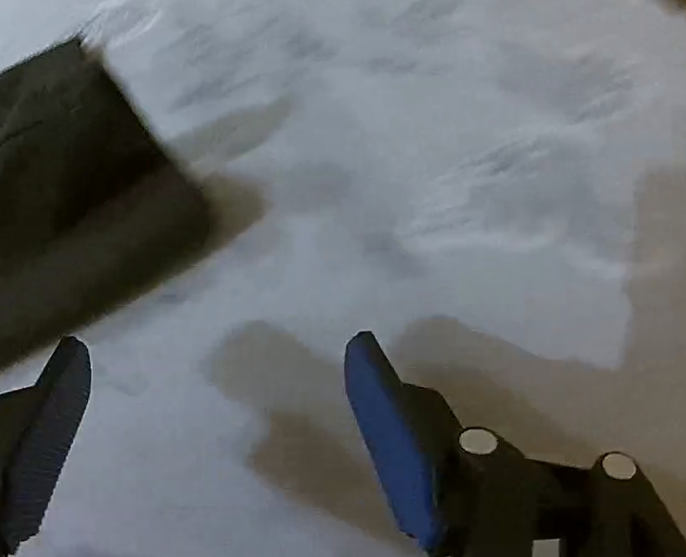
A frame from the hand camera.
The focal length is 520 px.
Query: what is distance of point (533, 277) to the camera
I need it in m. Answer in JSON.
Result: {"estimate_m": 0.15}
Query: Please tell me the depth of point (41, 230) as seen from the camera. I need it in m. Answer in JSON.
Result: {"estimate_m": 0.16}
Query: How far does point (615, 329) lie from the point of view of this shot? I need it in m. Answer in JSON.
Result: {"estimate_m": 0.14}
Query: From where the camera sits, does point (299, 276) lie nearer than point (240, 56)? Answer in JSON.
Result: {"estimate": true}
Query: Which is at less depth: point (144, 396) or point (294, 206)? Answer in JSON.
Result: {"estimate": "point (144, 396)"}
